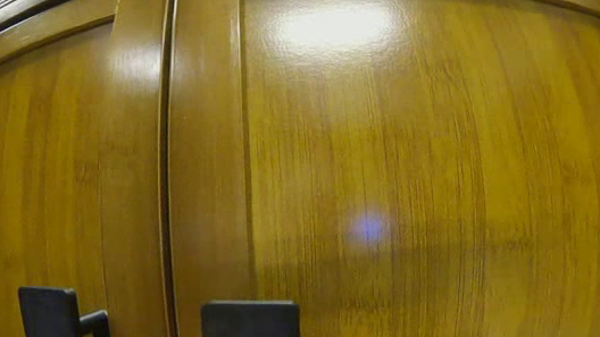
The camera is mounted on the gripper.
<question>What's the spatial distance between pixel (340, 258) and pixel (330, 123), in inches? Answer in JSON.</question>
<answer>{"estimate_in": 2.3}</answer>
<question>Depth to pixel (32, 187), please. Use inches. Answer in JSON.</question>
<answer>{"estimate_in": 5.7}</answer>
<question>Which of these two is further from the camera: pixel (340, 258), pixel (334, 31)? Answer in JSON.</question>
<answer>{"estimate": "pixel (334, 31)"}</answer>
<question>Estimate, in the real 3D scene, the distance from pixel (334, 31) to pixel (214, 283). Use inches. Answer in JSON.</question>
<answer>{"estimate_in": 5.2}</answer>
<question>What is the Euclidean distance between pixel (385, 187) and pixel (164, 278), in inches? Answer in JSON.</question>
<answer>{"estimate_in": 3.8}</answer>
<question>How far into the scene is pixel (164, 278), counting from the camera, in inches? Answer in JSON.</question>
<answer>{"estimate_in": 5.1}</answer>
